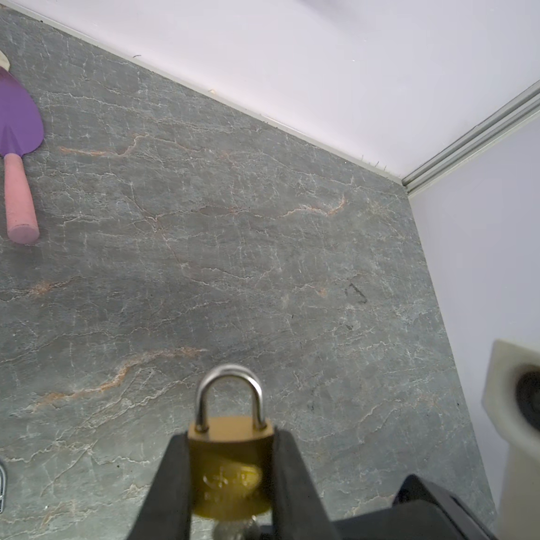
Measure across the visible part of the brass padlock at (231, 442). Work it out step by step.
True size ≈ 2.3 cm
Edges: (188, 442), (272, 442)
Size in pixels = 272 − 188 = 84 px
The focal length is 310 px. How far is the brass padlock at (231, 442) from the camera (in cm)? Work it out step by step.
Depth = focal length × true size ÷ size in pixels = 310 × 2.3 ÷ 84 = 8.5 cm
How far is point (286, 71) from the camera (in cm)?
54.3
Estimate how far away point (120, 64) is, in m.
0.47
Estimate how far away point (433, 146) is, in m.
0.70
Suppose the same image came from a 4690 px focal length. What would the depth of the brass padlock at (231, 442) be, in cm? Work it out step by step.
Depth = focal length × true size ÷ size in pixels = 4690 × 2.3 ÷ 84 = 128.4 cm
